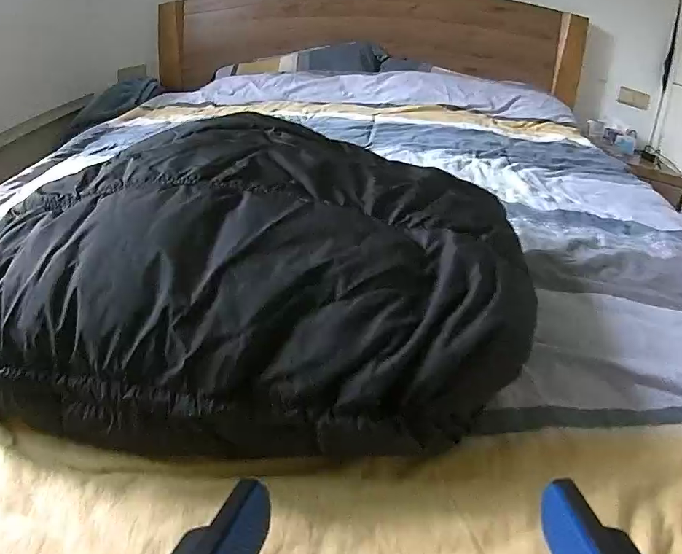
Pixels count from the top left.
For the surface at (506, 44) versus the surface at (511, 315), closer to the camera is the surface at (511, 315).
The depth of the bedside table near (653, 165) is 159.4cm.
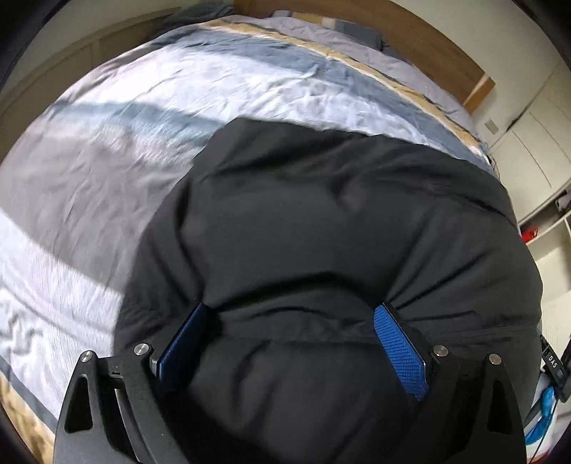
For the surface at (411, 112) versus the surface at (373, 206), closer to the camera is the surface at (373, 206).
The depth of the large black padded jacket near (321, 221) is 10.7cm.
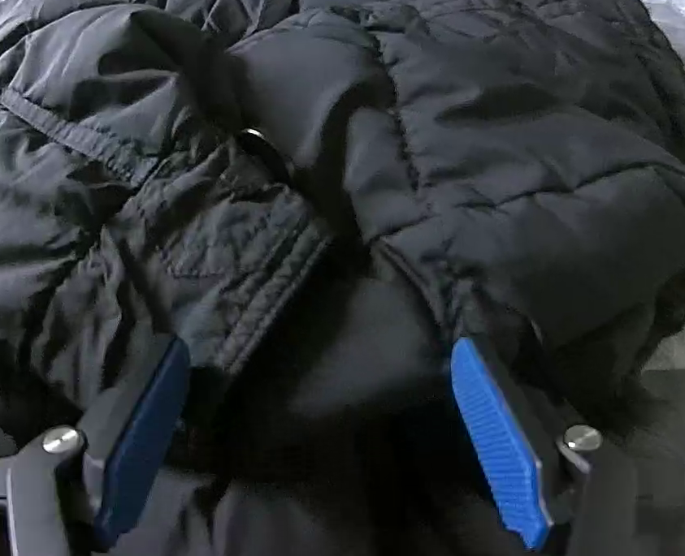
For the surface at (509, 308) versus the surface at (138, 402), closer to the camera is the surface at (138, 402).
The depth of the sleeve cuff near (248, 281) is 12.8cm.
